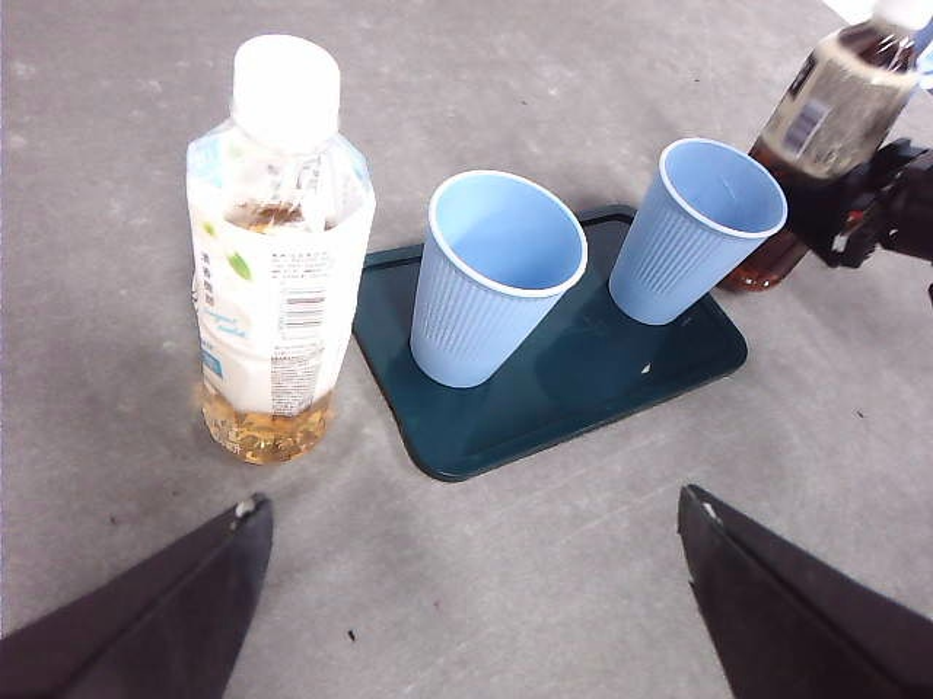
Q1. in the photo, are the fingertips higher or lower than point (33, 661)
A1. The fingertips are higher in the photo.

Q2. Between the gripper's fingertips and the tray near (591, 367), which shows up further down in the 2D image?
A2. In the 2D image, the gripper's fingertips appear further down.

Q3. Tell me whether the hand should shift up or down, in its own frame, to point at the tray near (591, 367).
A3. It's down in the gripper's frame.

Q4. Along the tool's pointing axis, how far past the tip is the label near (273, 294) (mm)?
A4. The label near (273, 294) is 115mm ahead.

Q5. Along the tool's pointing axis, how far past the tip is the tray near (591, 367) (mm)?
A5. The tray near (591, 367) is 288mm ahead.

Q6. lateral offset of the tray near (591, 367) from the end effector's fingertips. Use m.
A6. 0.072m right.

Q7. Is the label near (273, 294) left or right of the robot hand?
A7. I'm going with left.

